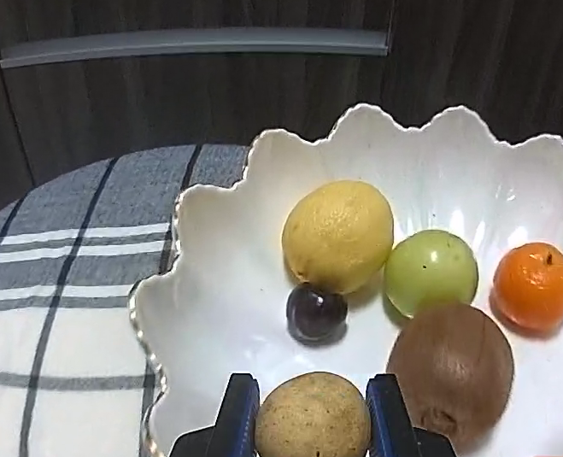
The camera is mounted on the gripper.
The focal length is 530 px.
Input: Camera-to-spot at (219, 108) range (cm)?
Output: 77.8 centimetres.
Input: how far away is the spot at (359, 143) from the spot at (266, 101)
Report lengths in cm.
Output: 49.7 centimetres.
Input: I'm wondering how far the spot at (43, 226) is from the spot at (167, 185). Report lengths in cm.
Output: 9.2 centimetres.
Input: i need the depth for the spot at (359, 143)
Report lengths in cm.
Output: 30.3 centimetres.
Input: Report the depth value at the spot at (167, 185). Report lengths in cm.
Output: 36.0 centimetres.
Input: Checking: how far is the spot at (396, 10) from my camera right now (cm)?
Output: 67.6 centimetres.
Input: In this photo, does the spot at (43, 226) lie less than 20 centimetres from the point the shot was taken from? Reply YES or NO.
Output: NO.
Input: I'm trying to figure out if the spot at (50, 399) or the spot at (266, 101) is closer to the camera. Which?
Output: The spot at (50, 399).
